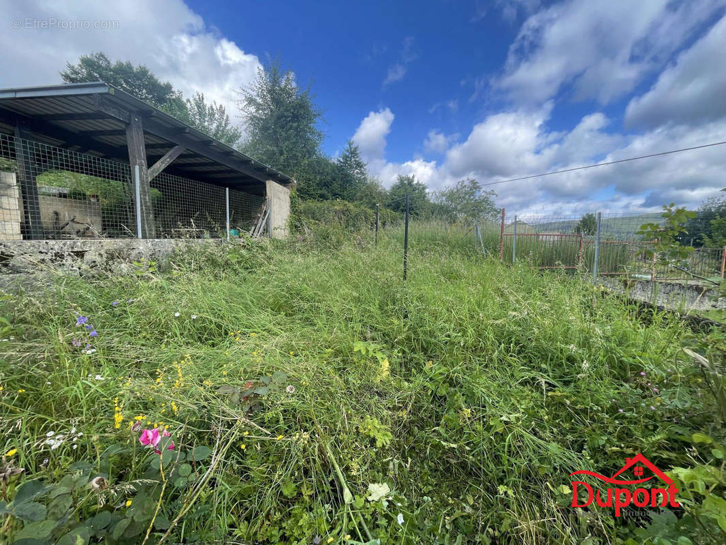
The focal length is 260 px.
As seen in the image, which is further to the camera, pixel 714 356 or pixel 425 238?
pixel 425 238

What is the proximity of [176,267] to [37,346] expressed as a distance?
65.2 inches

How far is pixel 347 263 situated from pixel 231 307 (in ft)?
4.84

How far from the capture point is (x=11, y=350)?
1361mm

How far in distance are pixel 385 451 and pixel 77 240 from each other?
408 cm

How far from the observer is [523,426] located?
3.96 feet

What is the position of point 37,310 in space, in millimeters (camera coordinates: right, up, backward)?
(-2189, -254, -1730)

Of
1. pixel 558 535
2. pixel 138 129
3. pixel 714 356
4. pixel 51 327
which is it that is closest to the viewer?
pixel 558 535

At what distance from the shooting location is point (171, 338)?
1.84 metres

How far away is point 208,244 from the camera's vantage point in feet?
13.1

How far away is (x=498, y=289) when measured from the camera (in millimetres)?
2375

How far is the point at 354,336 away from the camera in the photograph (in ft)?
6.10

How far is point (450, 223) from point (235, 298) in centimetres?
678

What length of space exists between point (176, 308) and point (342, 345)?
1363mm

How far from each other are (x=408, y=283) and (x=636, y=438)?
1.78m

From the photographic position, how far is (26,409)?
3.77ft

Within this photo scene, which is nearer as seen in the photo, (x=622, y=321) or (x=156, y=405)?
(x=156, y=405)

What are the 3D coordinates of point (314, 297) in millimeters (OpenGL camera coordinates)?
(-443, -229, -2375)

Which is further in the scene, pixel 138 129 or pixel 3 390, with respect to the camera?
pixel 138 129

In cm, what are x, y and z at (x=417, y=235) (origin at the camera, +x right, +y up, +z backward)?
(145, 99, -690)

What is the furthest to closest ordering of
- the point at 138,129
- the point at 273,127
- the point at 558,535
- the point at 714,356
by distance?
the point at 273,127, the point at 138,129, the point at 714,356, the point at 558,535

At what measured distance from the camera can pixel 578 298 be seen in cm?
197

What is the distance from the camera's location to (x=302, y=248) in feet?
14.1
